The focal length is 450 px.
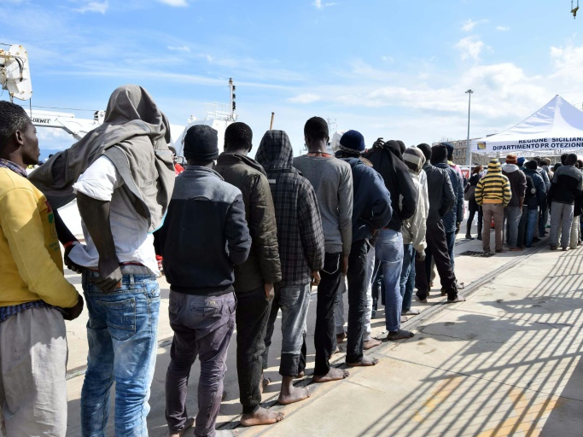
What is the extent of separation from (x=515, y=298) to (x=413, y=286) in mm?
1665

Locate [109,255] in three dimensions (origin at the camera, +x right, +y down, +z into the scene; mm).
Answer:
(-820, 167, 2048)

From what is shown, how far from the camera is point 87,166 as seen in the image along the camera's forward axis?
7.15ft

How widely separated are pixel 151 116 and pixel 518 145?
40.9 ft

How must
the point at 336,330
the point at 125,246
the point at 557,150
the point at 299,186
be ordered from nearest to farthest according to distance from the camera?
the point at 125,246, the point at 299,186, the point at 336,330, the point at 557,150

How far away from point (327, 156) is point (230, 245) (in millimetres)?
1296

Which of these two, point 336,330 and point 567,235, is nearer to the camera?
point 336,330

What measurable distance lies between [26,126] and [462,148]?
206 feet

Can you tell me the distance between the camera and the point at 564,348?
13.8 feet

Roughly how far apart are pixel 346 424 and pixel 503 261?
6.41 meters

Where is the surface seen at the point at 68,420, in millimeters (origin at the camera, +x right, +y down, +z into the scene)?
(-1506, 1365, 3073)

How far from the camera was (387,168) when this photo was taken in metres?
4.35

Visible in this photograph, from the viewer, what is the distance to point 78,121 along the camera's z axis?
1350cm

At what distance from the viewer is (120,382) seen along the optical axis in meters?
2.23

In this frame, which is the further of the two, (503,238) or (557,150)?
(557,150)

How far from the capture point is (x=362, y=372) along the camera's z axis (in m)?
3.73

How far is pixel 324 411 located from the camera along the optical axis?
3145 millimetres

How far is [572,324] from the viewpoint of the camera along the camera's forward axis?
4.87 m

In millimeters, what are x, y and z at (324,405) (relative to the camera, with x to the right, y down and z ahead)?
(237, 1333, 3221)

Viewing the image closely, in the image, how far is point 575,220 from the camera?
9.46 meters

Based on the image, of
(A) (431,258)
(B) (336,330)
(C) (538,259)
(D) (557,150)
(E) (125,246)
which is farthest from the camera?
(D) (557,150)

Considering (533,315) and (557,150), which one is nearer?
(533,315)

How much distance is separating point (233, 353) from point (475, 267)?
17.3 ft
